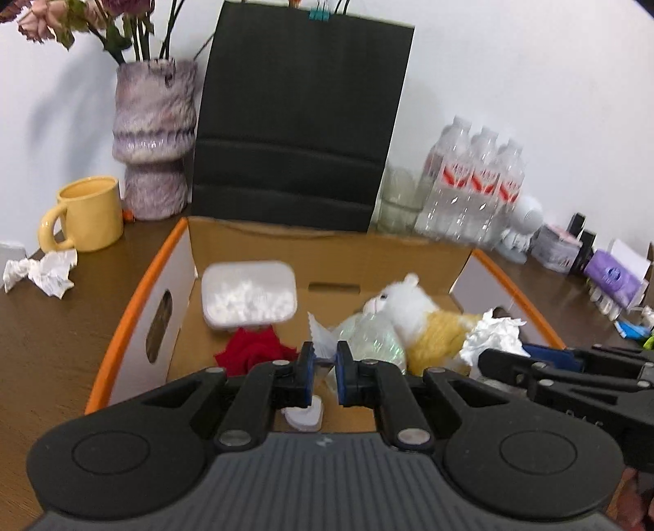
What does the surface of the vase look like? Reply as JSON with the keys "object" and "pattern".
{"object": "vase", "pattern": "marbled"}
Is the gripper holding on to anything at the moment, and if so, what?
Nothing clearly held
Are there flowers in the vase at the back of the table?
Yes, there are flowers in the vase.
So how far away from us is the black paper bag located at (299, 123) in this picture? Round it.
36 cm
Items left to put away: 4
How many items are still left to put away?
4 items
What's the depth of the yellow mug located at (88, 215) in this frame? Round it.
29 cm
